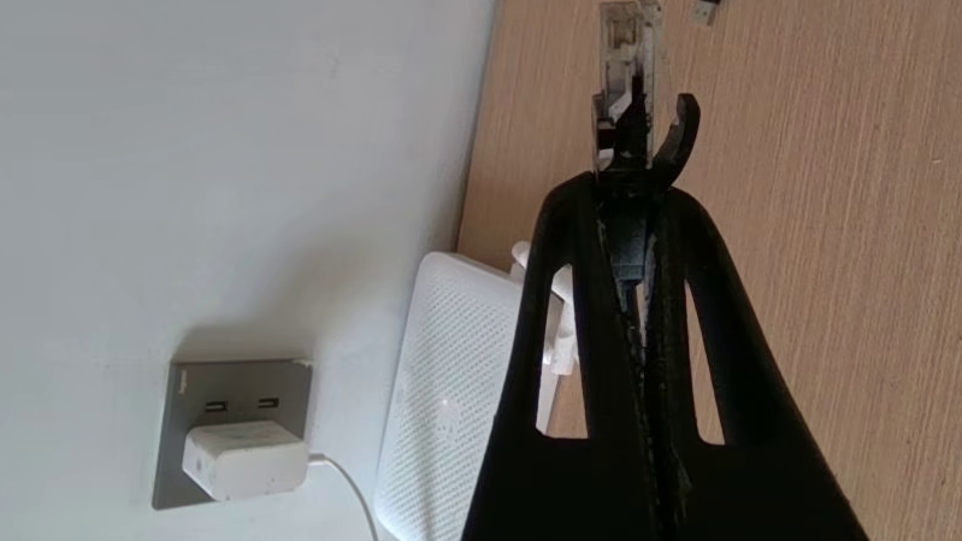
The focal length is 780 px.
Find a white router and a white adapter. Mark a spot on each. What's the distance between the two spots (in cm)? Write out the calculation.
White router: at (443, 398), depth ≈ 50.5 cm
White adapter: at (246, 458), depth ≈ 44.3 cm
Offset in the image plane ≈ 10.7 cm
Depth offset = 50.5 - 44.3 = 6.2 cm
Total distance = √(offset in the image plane² + depth offset²) = √(10.7² + 6.2²) = 12.4 cm
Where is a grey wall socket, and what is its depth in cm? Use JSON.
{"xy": [199, 384], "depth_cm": 45.5}
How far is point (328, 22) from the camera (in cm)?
48.2
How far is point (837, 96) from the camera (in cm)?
37.7
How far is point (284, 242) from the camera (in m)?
0.484
